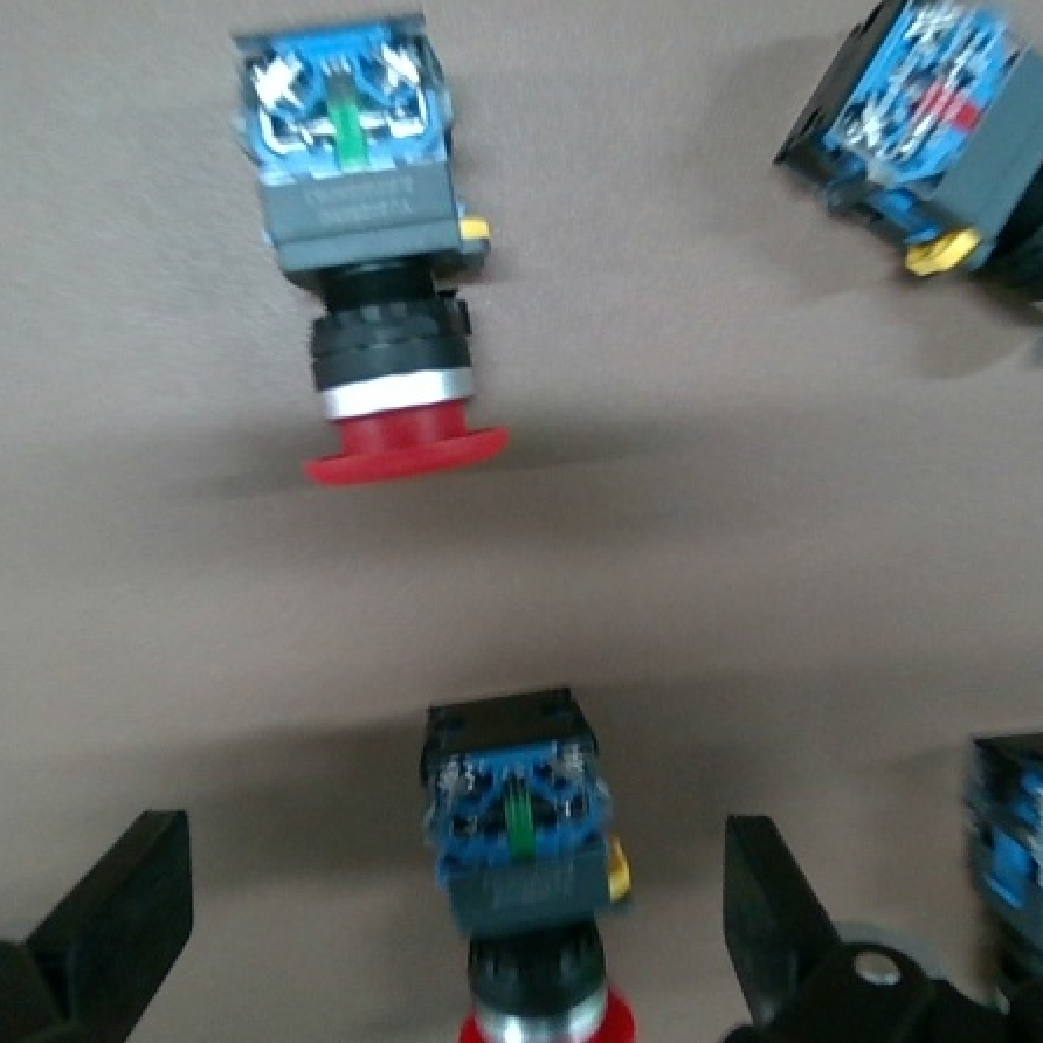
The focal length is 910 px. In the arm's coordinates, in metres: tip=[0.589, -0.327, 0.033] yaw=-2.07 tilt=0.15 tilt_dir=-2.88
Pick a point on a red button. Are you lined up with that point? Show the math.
Red button: at (515, 822)
Spot straight below the gripper: (457, 803)
Offset right in the picture ≈ 0.010 m
Offset up in the picture ≈ -0.005 m
Picture right, in the arm's axes = (cos(yaw), sin(yaw)) = (cos(-2.07), sin(-2.07)) = (-0.479, -0.878)
Picture up, in the arm's axes = (-sin(yaw), cos(yaw)) = (0.878, -0.479)
Move = offset right * picture right + offset up * picture up = 0.010 * (-0.479, -0.878) + (-0.005) * (0.878, -0.479) = (-0.009, -0.006) m
Goal = tip + move = (0.589, -0.327) + (-0.009, -0.006) = (0.580, -0.333) m
Distance to move = sqrt((-0.009)^2 + (-0.006)^2) = 0.011 m
Lined up (within 0.02 m)? 0.011 < 0.02, so yes
